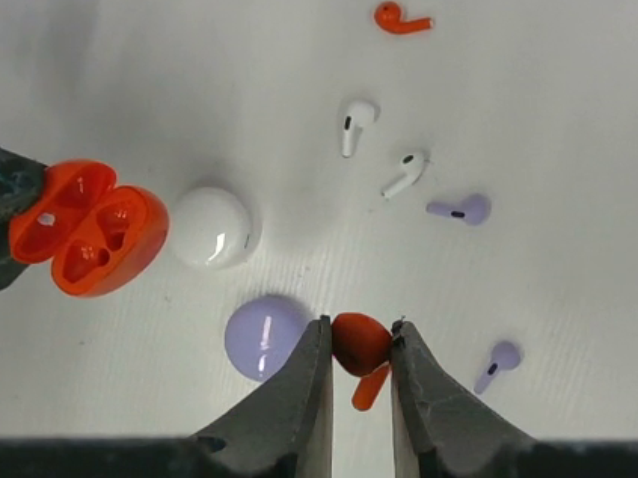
Not the pixel distance, the real one: how far is the spot at pixel x=395, y=196 from the spot at pixel x=533, y=139? No need to be exact.
=> Roughly 8 centimetres
If I drew a straight line from the spot at pixel x=183, y=432 to the spot at pixel x=61, y=171, how long would it be? No need to be exact.
=> Roughly 21 centimetres
How far from the camera would you say the spot at pixel x=183, y=432 is? No need to be exact.
=> Roughly 37 centimetres
The spot at pixel x=542, y=362 is how far from the spot at pixel x=266, y=421? No need to be exact.
=> Roughly 27 centimetres
Looking at this photo, would you say the spot at pixel x=61, y=171 is nearer to the camera than the spot at pixel x=582, y=347? (Y/N)
=> Y
What distance is the spot at pixel x=533, y=139 from the camera at? No need to be exact.
=> Roughly 32 centimetres
Depth check: which is nearer the camera, the spot at pixel x=542, y=362 or the spot at pixel x=266, y=421?
=> The spot at pixel x=266, y=421
